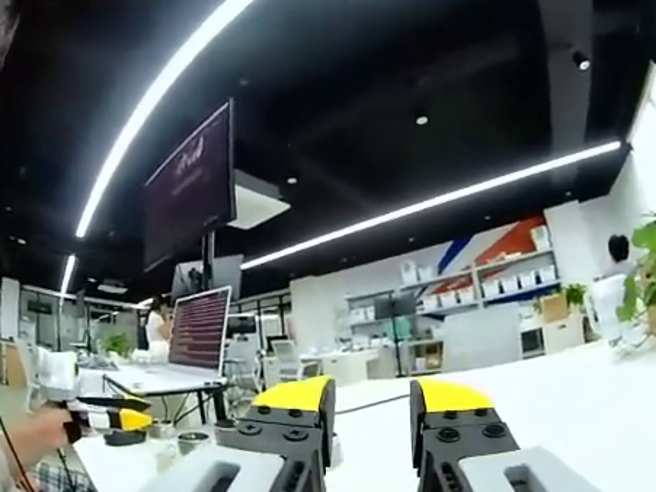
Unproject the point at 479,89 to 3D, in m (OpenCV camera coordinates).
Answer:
(1.341, -1.451, 2.285)

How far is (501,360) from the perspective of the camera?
125.9 cm

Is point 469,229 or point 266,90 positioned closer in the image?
point 266,90

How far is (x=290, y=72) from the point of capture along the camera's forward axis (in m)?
2.145

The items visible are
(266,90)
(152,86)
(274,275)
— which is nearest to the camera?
(152,86)

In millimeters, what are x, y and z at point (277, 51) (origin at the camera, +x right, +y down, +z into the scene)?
(-433, -1438, 1940)

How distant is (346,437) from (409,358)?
5.058m

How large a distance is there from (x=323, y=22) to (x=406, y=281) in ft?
15.815

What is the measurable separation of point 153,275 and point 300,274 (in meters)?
3.037

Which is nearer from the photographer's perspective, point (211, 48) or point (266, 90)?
point (211, 48)

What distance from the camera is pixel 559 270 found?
3957 mm

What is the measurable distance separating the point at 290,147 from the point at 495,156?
8.161 ft

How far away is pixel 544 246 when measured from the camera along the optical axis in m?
4.225

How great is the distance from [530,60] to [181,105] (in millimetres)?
3096

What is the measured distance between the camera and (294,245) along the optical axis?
5.217 m

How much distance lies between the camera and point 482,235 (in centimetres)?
514.8

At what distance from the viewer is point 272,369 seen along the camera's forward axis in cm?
389.7

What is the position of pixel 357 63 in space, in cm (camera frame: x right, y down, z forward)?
(18.4, -143.8, 209.7)

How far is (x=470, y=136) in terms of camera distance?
2.958 meters

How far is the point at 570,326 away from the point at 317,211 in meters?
3.569

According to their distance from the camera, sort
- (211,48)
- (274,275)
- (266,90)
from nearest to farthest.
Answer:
1. (211,48)
2. (266,90)
3. (274,275)

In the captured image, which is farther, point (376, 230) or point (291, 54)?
point (376, 230)

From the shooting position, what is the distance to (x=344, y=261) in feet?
19.866
